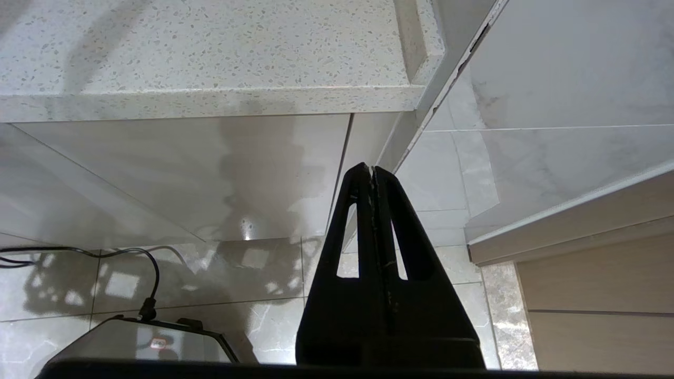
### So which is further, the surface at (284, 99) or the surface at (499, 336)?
the surface at (499, 336)

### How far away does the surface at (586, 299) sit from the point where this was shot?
96.1 centimetres

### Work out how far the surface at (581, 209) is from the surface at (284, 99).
71.5 centimetres

